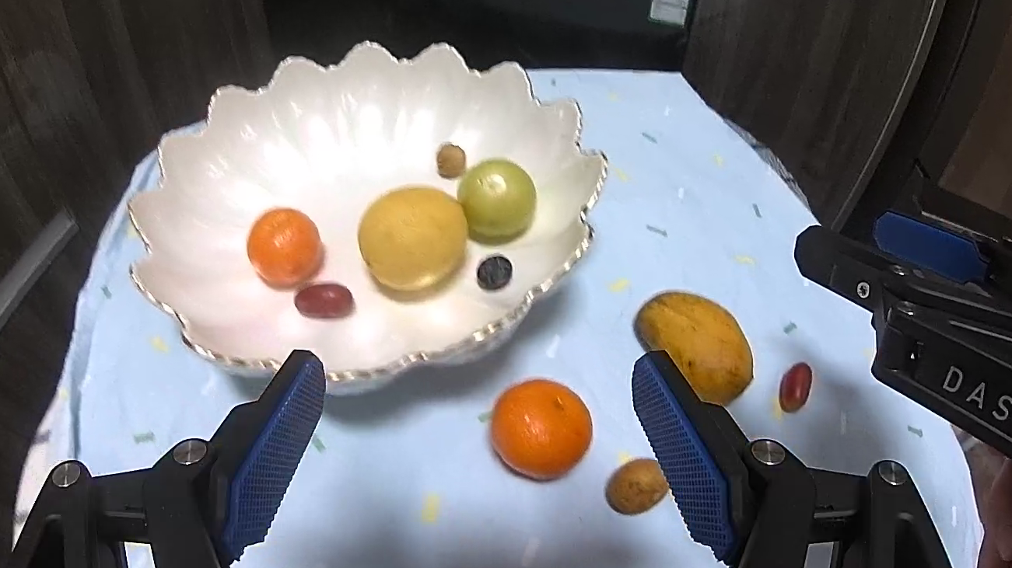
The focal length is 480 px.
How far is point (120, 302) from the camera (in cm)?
25.0
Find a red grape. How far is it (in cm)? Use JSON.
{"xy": [793, 388], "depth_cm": 21.1}
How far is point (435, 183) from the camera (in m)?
0.339
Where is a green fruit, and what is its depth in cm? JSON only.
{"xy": [498, 200], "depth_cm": 27.1}
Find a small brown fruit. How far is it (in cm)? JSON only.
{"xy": [636, 487], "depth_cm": 17.6}
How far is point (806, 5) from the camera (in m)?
0.406
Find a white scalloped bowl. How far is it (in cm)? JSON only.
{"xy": [236, 169], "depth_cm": 30.8}
